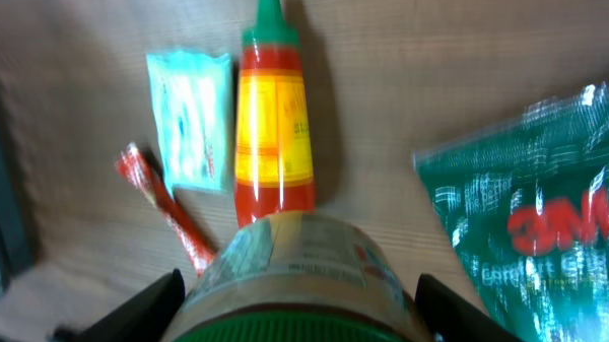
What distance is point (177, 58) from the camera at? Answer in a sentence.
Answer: The distance between the lens and point (177, 58) is 27 centimeters.
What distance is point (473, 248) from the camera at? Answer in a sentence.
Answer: The distance between the lens and point (473, 248) is 24 centimeters.
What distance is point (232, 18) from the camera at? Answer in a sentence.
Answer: The distance between the lens and point (232, 18) is 26 centimeters.
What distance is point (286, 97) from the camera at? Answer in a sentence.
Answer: The distance between the lens and point (286, 97) is 22 centimeters.
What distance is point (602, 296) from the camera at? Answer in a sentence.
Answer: The distance between the lens and point (602, 296) is 22 centimeters.
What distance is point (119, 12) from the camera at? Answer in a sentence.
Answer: The distance between the lens and point (119, 12) is 29 centimeters.
